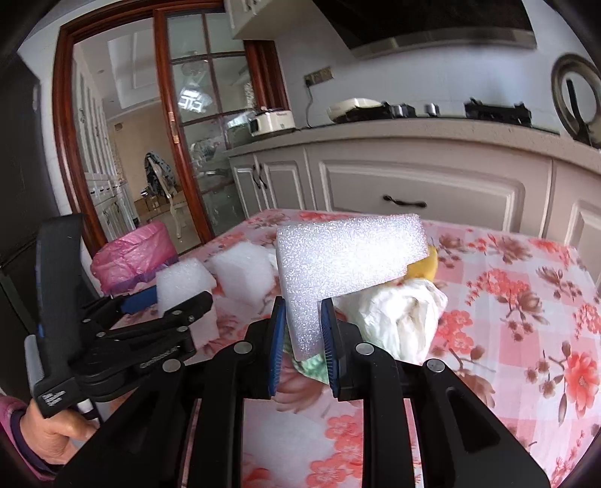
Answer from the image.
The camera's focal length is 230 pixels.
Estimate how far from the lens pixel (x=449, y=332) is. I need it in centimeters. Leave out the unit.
19.1
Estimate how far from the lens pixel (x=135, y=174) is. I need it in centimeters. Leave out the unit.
420.5
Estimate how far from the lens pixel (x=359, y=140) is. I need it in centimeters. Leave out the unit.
56.1
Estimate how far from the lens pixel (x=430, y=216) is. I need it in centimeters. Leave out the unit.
50.4
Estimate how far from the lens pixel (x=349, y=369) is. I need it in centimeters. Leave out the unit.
6.9
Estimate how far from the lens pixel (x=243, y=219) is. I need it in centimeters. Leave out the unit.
170.1
